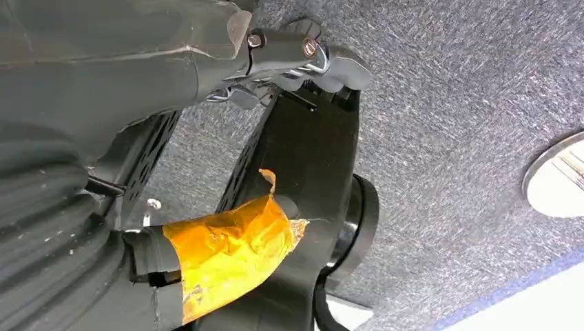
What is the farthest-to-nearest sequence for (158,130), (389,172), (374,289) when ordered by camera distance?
1. (374,289)
2. (389,172)
3. (158,130)

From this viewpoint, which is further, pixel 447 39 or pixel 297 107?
pixel 447 39

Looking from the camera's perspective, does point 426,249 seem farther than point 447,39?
Yes

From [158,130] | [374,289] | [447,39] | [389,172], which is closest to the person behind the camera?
[158,130]

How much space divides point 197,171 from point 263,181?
2.527 ft

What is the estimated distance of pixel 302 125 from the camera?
0.31m

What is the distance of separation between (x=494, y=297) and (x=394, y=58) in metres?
1.22

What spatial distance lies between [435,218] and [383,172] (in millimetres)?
297

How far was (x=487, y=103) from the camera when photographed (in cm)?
83.4

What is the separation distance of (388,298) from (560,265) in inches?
27.74

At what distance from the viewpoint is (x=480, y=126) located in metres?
0.87

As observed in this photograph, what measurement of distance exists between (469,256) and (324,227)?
1.17m

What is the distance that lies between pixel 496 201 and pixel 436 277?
0.44 meters

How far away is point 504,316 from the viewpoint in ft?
4.48

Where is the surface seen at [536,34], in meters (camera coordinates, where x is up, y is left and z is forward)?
(0.332, -0.602, 0.733)

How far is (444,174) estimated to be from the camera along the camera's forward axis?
3.194ft

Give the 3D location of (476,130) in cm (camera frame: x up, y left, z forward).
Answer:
(10.9, -54.2, 88.2)

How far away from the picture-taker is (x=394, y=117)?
2.862 ft

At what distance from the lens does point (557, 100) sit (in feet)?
2.70

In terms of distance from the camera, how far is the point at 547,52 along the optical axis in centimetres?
75.5

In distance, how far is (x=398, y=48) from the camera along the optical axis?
0.77m

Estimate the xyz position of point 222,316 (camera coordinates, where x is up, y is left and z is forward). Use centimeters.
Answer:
(-11.8, 5.9, 23.2)

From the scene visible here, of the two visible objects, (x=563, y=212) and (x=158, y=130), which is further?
(x=563, y=212)
